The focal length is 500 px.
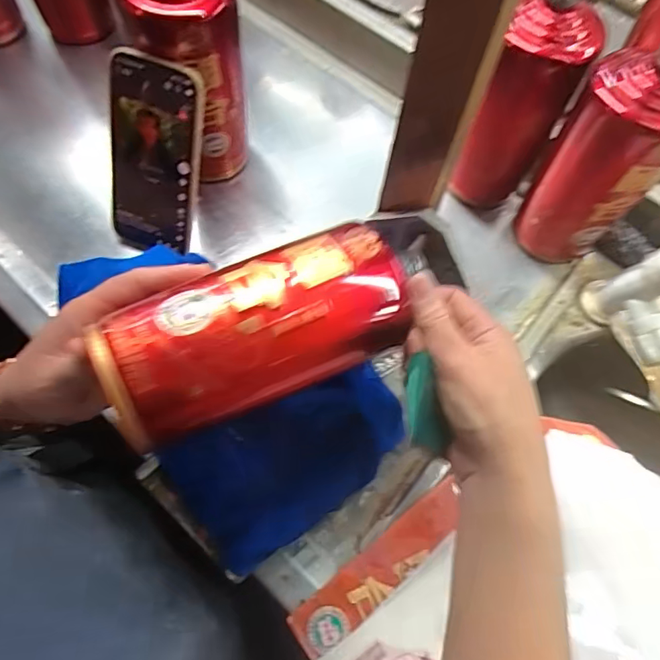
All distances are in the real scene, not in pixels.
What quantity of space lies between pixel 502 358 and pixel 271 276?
13.5cm

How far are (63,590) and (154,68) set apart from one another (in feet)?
1.091

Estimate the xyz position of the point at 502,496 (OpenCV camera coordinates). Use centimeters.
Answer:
(9.0, 8.7, 26.1)

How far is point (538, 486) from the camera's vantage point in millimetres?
253

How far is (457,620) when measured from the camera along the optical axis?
0.851 ft

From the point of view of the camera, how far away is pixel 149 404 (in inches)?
9.61

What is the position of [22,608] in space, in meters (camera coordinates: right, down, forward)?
(-0.138, 0.125, 0.225)

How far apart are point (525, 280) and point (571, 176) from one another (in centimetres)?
10.5

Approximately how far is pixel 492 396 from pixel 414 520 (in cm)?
14.9

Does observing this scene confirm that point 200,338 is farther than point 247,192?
No

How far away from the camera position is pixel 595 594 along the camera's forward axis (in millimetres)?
355

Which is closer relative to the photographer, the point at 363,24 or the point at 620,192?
the point at 620,192

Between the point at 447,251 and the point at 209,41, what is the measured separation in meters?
0.226

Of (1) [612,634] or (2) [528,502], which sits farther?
(1) [612,634]

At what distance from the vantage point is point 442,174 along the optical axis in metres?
0.318

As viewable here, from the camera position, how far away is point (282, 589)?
0.344 meters

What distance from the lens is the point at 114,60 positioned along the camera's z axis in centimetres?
35.7

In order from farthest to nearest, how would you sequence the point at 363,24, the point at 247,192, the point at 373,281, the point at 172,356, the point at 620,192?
the point at 363,24
the point at 247,192
the point at 620,192
the point at 373,281
the point at 172,356

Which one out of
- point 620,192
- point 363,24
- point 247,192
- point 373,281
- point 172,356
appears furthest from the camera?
point 363,24

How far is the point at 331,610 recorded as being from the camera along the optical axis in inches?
13.23

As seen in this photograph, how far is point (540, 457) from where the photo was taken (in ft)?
0.831

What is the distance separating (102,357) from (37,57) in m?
0.462

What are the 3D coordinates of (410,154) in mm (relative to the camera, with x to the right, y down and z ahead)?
(51, -112, 319)
